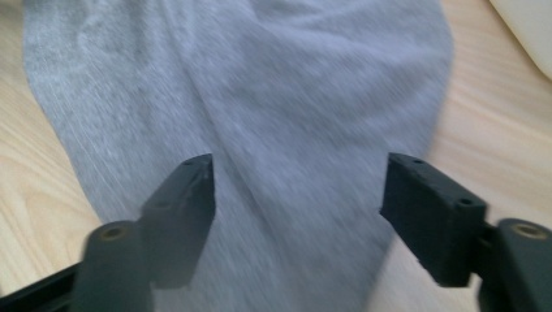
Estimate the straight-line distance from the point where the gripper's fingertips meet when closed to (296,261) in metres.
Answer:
0.044

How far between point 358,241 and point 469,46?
0.503 feet

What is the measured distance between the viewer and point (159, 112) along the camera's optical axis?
17.3 cm

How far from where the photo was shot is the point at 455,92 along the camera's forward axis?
0.550ft

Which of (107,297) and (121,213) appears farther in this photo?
(121,213)

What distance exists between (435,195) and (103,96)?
0.193 metres

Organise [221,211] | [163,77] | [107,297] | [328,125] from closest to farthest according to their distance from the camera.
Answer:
[107,297], [221,211], [328,125], [163,77]

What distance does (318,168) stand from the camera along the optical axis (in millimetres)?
149

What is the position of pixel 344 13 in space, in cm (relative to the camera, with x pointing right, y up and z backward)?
(5.1, 10.5, -20.7)

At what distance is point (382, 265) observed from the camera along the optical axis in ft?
0.410

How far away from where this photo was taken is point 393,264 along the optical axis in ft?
0.412

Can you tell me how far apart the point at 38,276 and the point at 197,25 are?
18.0cm

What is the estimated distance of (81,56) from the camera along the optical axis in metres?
0.201

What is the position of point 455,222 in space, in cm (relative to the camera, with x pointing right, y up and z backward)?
(4.2, -1.6, -6.6)

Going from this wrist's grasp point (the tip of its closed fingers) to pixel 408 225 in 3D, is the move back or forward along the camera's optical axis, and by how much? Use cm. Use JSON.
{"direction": "back", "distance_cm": 2.7}

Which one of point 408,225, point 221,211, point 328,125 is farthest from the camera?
point 328,125

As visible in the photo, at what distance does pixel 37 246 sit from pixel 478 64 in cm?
26.8

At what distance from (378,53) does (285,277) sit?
0.150m

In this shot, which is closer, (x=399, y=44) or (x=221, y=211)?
(x=221, y=211)

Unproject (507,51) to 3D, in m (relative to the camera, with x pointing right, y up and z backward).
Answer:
(0.149, 0.067, -0.181)

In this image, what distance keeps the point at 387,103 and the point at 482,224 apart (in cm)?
11.3

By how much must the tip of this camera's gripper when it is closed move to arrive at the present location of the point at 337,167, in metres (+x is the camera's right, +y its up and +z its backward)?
(0.024, 0.000, -0.037)

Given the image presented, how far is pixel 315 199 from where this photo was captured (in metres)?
0.141

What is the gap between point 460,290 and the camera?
0.380 feet

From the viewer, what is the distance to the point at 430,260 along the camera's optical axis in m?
0.075

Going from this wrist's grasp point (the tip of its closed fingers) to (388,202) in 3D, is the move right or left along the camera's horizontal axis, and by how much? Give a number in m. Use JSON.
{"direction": "right", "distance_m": 0.030}
